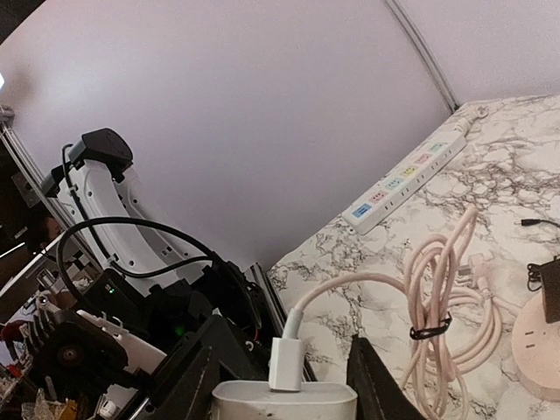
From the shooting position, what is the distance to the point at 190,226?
2.300ft

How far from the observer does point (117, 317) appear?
21.2 centimetres

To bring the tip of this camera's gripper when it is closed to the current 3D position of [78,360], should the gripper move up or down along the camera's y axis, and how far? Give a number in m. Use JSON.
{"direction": "down", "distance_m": 0.026}

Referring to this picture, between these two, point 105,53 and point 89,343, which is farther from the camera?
point 105,53

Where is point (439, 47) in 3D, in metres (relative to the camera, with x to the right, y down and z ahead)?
(0.456, -0.438, 0.661)

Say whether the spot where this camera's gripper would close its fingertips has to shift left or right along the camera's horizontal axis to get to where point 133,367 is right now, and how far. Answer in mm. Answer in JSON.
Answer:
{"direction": "left", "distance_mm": 85}

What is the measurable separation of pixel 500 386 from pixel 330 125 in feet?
2.144

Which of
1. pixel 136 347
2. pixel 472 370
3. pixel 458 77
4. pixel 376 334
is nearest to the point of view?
pixel 136 347

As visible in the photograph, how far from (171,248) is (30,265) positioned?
57.6cm

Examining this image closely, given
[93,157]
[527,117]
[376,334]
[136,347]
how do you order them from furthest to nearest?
1. [527,117]
2. [376,334]
3. [93,157]
4. [136,347]

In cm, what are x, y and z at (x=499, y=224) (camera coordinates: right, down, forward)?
(29.7, 2.2, 31.9)

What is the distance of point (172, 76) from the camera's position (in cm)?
62.9

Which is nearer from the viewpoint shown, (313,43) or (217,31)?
(217,31)

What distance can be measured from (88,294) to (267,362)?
5.89 inches

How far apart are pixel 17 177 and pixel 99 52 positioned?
442 mm

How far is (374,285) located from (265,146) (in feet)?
1.386

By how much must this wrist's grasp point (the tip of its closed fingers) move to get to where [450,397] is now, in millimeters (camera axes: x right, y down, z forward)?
(158, 119, 108)

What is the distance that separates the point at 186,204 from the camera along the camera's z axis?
69.0 centimetres

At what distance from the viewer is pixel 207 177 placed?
2.258 ft

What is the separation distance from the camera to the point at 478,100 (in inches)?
26.04

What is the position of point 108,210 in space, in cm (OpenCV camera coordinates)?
(-18.2, 0.3, 30.1)

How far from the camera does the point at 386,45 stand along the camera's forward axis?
27.98 inches

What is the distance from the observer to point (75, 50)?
563mm

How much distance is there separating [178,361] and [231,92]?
0.621 m

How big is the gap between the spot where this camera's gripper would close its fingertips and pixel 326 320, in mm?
343

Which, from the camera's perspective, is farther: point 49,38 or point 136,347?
point 49,38

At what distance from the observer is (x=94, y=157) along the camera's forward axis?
0.309m
